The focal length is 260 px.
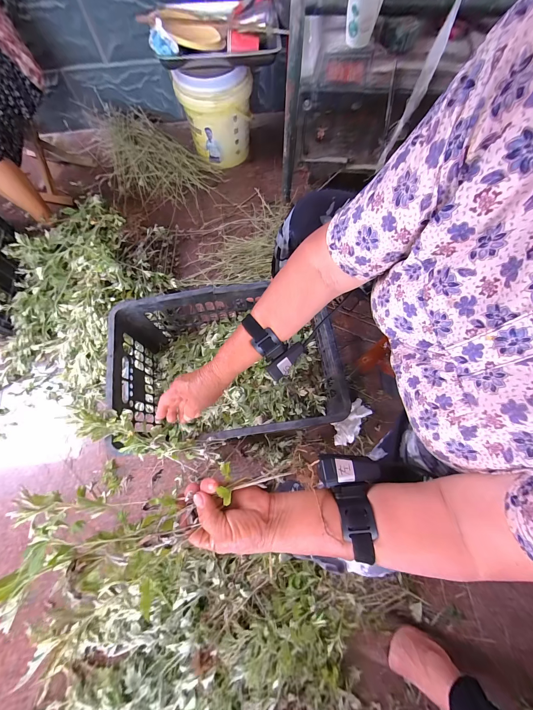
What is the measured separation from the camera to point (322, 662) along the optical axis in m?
0.555

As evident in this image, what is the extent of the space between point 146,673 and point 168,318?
790 mm

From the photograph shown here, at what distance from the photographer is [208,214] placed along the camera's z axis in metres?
1.048

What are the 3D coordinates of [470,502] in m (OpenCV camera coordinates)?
(0.196, 0.141, 0.248)

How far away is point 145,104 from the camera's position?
1.222 metres

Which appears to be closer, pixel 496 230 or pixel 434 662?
pixel 496 230

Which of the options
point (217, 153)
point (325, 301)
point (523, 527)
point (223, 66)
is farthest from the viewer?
point (217, 153)

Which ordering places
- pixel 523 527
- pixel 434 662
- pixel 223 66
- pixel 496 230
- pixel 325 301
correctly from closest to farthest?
1. pixel 496 230
2. pixel 523 527
3. pixel 325 301
4. pixel 434 662
5. pixel 223 66

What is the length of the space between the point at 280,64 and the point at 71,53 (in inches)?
33.83

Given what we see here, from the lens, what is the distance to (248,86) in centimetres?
89.6

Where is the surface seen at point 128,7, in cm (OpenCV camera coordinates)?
(-50.6, -127.6, 95.2)

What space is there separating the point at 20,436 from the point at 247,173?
1278 mm

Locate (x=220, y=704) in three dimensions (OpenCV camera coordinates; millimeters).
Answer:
(-98, 742, 550)

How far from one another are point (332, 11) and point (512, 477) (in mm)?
956

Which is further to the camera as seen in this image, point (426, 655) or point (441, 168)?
point (426, 655)

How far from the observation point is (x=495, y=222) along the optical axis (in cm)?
18.2

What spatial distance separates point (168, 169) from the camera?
3.530 feet

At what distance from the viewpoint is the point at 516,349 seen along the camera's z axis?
19.5cm

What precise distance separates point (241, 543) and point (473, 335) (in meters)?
0.303

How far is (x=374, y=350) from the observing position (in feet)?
2.210

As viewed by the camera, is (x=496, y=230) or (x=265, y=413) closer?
(x=496, y=230)

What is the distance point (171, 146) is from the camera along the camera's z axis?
1077 mm

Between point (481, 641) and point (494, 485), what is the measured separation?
0.754 metres
